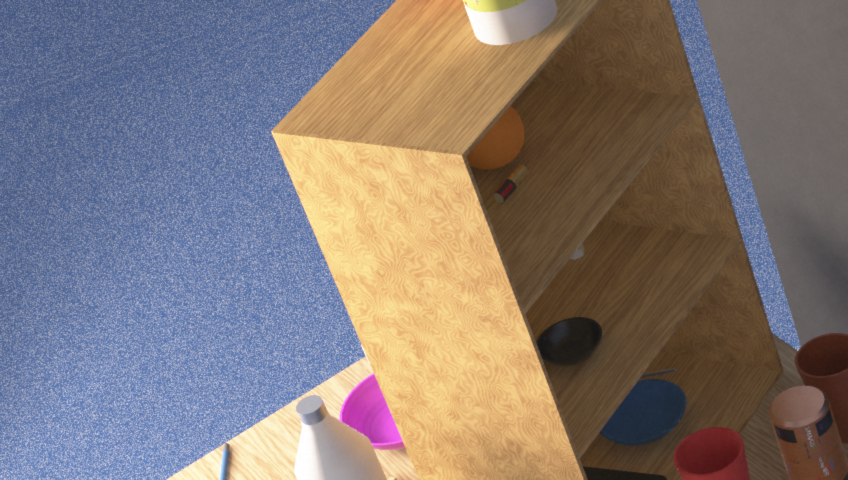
deeper object, the bowl at (646,413) vs the surface at (433,235)	The bowl at (646,413).
real distance the battery at (511,184) to the surface at (755,107)	72 centimeters.
which farther the surface at (436,363) vs the surface at (755,107)	The surface at (755,107).
line length the surface at (725,152) to the bowl at (646,413)	208 centimeters.
Euclidean distance the surface at (599,376) to the surface at (436,363)	19 centimeters.
d(the surface at (472,86), the surface at (734,374))	64 centimeters.
